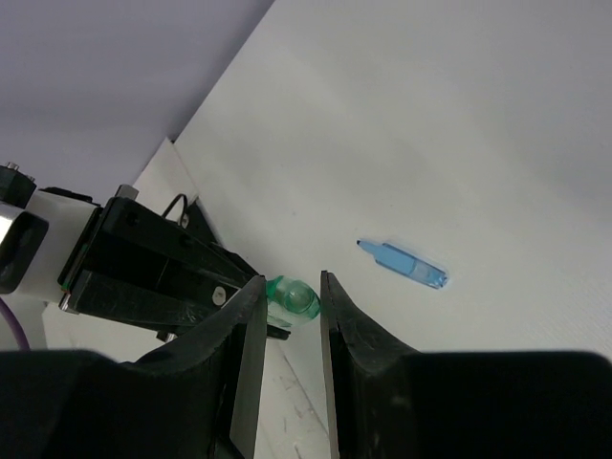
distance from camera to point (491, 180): 39.5 cm
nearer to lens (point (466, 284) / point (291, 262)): point (466, 284)
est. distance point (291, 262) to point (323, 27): 35.8 cm
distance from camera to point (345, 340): 8.2 cm
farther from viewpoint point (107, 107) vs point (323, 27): point (107, 107)
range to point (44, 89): 60.0 cm
